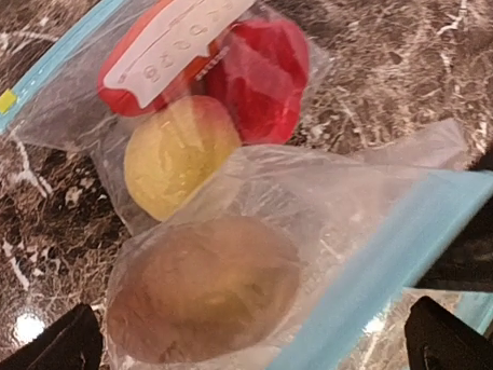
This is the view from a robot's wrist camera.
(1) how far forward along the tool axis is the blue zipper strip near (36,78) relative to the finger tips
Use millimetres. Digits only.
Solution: 142
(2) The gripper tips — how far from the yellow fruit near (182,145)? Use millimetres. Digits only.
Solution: 125
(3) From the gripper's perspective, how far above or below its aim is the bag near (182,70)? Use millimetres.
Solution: up by 35
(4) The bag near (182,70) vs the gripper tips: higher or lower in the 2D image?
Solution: higher
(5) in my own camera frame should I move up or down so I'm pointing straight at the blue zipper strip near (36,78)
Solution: up
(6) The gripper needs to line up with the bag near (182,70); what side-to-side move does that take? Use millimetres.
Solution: left by 39
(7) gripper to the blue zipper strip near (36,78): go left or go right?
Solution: left
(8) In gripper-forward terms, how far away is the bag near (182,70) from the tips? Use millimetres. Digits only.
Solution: 138
